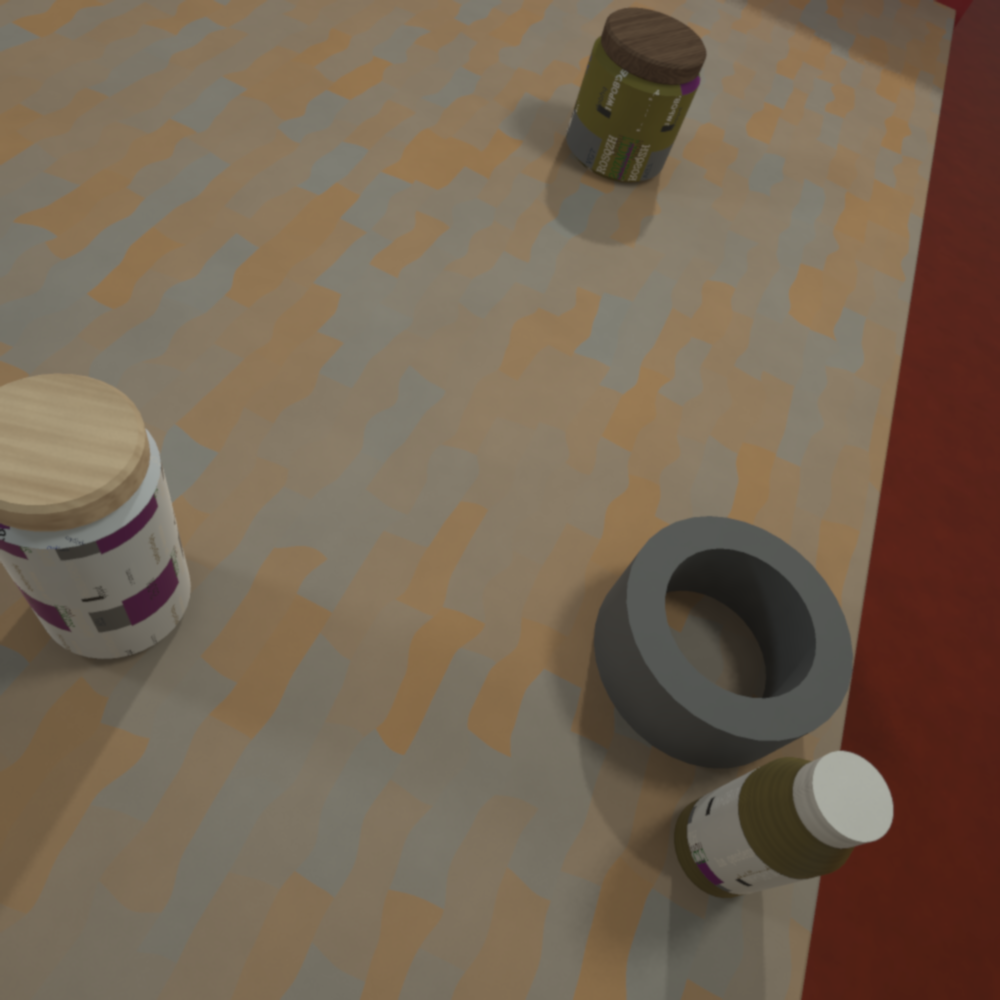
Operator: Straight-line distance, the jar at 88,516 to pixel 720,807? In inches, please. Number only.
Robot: 10.3
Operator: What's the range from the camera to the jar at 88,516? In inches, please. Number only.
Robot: 9.9
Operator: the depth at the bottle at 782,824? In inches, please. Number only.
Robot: 11.0
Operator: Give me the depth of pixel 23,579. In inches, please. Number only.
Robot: 10.9
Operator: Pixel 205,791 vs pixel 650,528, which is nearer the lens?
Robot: pixel 205,791
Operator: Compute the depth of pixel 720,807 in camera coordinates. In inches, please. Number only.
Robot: 12.5
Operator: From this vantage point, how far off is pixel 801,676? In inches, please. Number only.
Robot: 14.4
